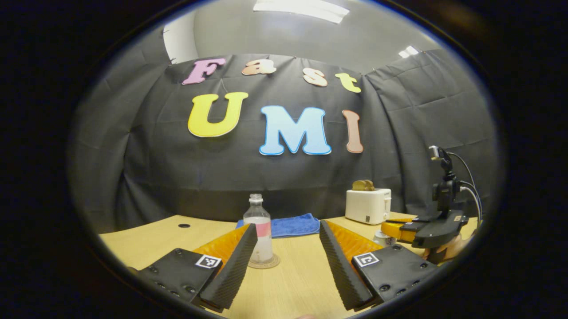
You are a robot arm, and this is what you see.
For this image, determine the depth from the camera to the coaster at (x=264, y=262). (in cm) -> The range from the camera to the coaster at (x=264, y=262) is 26.8 cm.
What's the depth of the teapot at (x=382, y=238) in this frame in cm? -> Along the camera's viewing axis, the teapot at (x=382, y=238) is 23.0 cm out.
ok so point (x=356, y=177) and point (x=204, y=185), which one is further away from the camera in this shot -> Between point (x=356, y=177) and point (x=204, y=185), the one lying at greater depth is point (x=356, y=177).
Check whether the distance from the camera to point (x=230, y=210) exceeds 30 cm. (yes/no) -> yes
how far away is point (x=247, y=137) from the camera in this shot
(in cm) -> The distance from the camera to point (x=247, y=137) is 67.1 cm.
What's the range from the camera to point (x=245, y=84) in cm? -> Point (x=245, y=84) lies at roughly 74.0 cm from the camera.
